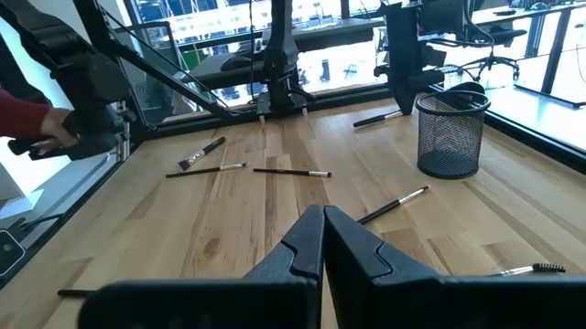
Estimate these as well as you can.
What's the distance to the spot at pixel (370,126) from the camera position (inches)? About 24 inches.
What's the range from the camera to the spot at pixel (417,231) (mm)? The spot at pixel (417,231) sits about 330 millimeters away.
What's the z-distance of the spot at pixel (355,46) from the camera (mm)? I'd estimate 1208 millimeters.
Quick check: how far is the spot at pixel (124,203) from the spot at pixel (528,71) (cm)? Straight line: 395 centimeters.
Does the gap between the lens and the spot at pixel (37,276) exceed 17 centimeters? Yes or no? yes
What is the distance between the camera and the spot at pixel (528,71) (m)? The spot at pixel (528,71) sits about 3.14 meters away.
